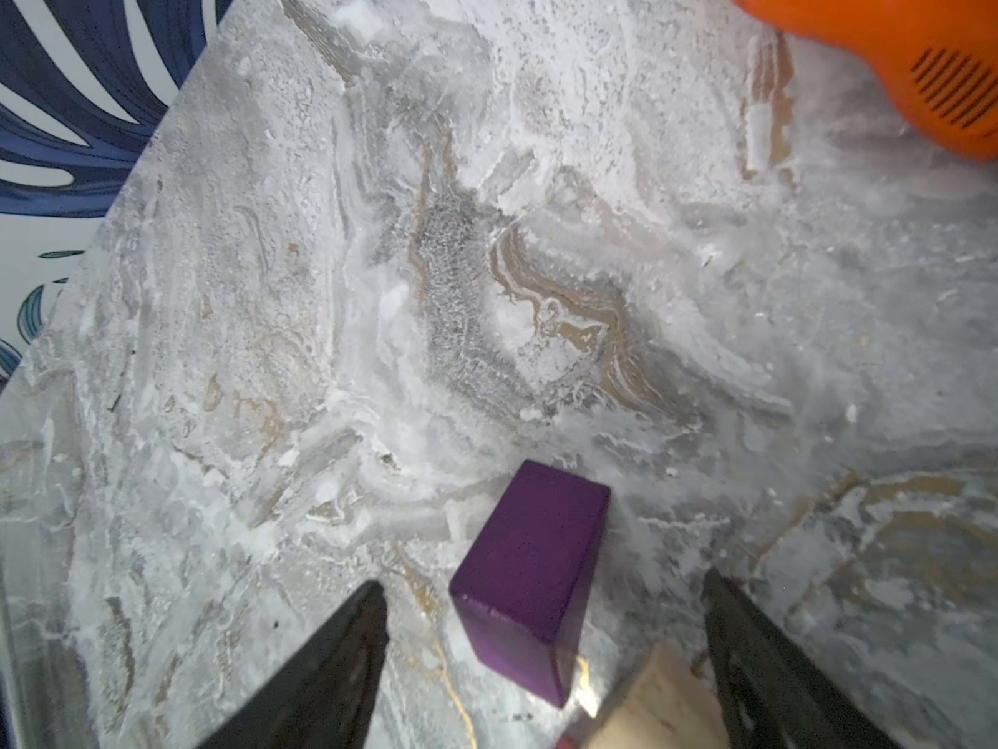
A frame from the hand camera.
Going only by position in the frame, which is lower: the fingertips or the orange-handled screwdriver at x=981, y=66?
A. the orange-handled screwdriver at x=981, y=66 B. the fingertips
B.
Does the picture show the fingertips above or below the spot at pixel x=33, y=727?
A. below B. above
B.
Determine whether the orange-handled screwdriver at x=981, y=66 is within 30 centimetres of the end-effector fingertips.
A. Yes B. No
A.
